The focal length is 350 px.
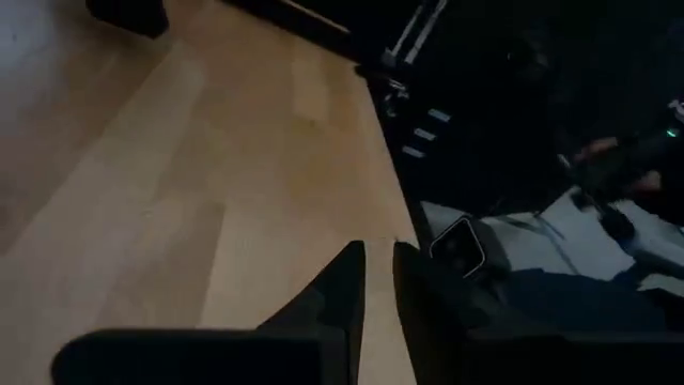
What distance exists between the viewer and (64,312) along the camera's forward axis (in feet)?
0.483

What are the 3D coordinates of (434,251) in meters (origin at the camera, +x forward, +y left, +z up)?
(0.270, -0.070, -0.044)

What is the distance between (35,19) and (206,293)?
0.915 feet

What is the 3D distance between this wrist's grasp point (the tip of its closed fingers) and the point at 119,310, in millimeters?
128

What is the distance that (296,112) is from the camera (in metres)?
0.365

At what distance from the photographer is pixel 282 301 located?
0.653ft

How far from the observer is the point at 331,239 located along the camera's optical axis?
253mm

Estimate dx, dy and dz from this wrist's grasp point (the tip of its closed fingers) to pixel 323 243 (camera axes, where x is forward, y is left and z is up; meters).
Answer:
(0.136, 0.025, -0.015)

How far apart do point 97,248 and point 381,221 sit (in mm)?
198

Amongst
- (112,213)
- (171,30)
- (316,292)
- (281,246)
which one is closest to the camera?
(316,292)

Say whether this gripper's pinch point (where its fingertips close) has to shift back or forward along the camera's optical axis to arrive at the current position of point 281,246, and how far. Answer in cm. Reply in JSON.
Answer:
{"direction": "forward", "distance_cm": 11.8}

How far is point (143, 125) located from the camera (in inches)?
9.78

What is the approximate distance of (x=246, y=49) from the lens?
1.386ft

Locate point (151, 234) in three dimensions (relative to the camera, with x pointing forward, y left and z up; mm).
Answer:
(191, 107, -22)

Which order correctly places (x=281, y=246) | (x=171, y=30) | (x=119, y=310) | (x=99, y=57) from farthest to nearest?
(x=171, y=30), (x=99, y=57), (x=281, y=246), (x=119, y=310)

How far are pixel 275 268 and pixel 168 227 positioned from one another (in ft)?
0.218

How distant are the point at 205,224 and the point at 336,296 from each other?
0.547ft

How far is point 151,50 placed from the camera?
1.059ft

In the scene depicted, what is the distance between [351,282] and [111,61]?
31.5 cm

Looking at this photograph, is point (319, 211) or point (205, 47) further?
point (205, 47)

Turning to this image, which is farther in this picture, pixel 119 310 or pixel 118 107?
pixel 118 107

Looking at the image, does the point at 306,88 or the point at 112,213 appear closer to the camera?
the point at 112,213

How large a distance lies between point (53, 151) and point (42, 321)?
0.108 metres

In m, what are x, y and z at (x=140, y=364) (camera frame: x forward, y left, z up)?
(0.035, 0.021, -0.017)

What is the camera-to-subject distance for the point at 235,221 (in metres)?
0.224

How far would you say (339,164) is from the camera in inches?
13.04

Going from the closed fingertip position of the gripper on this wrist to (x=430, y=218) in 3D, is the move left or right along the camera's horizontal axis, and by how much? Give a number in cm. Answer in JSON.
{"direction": "right", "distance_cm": 7.2}
